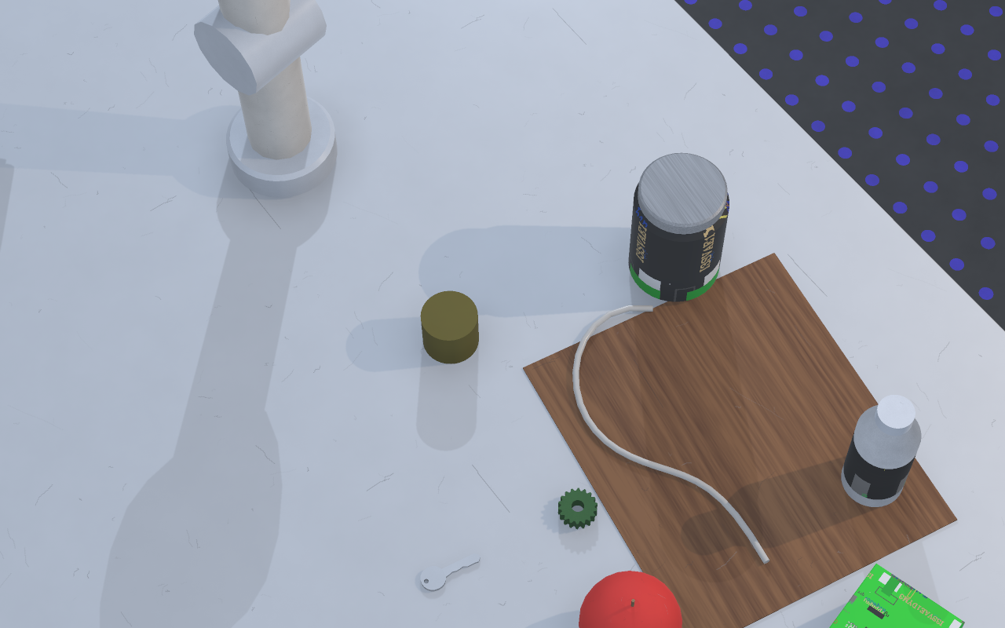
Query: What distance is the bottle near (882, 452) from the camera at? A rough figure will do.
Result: Maybe 1.6 m.
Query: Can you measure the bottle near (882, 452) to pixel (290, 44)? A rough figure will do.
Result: That's roughly 0.6 m.
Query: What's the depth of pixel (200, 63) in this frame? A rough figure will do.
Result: It's roughly 1.9 m from the lens.
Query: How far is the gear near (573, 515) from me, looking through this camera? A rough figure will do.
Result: About 1.6 m from the camera.
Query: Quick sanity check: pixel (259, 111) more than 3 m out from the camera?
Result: No.
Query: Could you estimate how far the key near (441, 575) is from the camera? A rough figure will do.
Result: Estimated at 1.6 m.
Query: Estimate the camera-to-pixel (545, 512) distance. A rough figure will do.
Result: That's 1.6 m.
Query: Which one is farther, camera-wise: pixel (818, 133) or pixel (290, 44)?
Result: It's pixel (818, 133).
